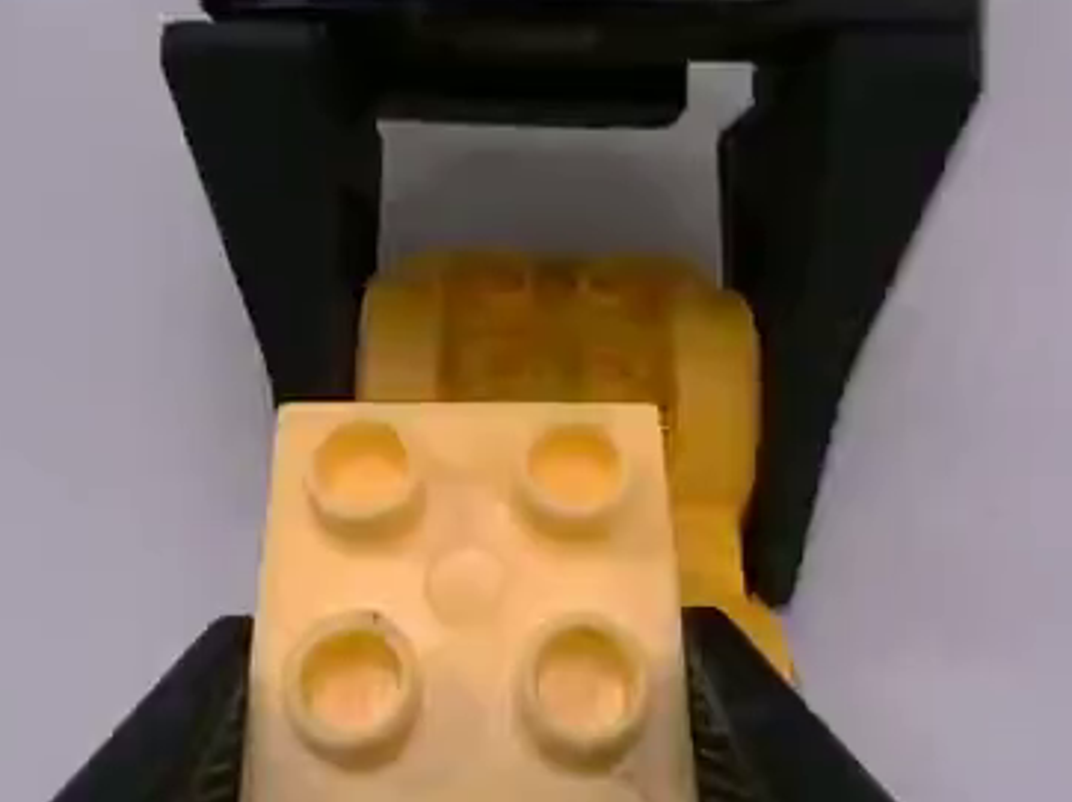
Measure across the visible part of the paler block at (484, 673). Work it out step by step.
Real size ≈ 3.1 cm
Edge pixels: (250, 673), (685, 673)
Size in pixels = 685 - 250 = 435 px
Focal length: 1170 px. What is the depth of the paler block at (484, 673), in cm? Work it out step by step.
Depth = focal length × real size / size in pixels = 1170 × 3.1 / 435 = 8.3 cm
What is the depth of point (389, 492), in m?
0.094
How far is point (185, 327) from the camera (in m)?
0.200
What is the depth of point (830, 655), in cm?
17.1
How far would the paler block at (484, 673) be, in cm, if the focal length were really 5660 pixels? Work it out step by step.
Depth = focal length × real size / size in pixels = 5660 × 3.1 / 435 = 40.3 cm
